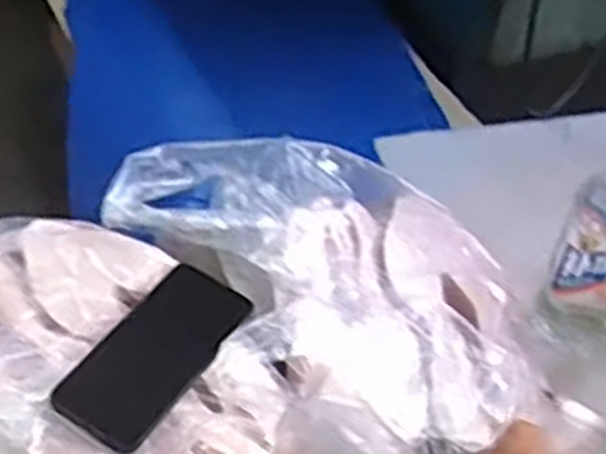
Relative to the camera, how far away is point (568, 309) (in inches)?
34.38

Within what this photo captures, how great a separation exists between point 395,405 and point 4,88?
1.694 m

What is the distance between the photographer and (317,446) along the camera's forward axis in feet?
1.659

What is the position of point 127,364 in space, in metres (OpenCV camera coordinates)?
(-0.195, 0.153, 1.074)

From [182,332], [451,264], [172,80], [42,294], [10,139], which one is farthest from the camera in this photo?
[10,139]

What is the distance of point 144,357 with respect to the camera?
3.516ft

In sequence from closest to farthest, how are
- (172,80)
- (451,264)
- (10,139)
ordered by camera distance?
(451,264), (172,80), (10,139)

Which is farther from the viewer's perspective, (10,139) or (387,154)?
(10,139)

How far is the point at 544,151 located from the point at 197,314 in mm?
444

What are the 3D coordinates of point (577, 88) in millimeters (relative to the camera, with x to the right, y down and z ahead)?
(576, -290, 2067)

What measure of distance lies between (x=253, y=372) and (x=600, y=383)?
0.352 meters

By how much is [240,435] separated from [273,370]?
58mm

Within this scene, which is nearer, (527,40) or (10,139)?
(527,40)

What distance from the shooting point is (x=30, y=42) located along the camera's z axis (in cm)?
228.4

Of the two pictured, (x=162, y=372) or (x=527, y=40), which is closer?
(x=162, y=372)

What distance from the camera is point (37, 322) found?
2.422 ft

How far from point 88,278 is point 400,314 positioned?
250 mm

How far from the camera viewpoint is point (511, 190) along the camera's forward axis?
112.4 centimetres

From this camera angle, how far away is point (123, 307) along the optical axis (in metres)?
0.750

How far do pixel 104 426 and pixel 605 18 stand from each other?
4.292 feet

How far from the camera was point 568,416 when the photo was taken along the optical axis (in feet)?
1.497

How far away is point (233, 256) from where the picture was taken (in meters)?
0.818

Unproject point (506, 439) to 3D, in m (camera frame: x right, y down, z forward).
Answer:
(0.100, 0.105, 0.475)
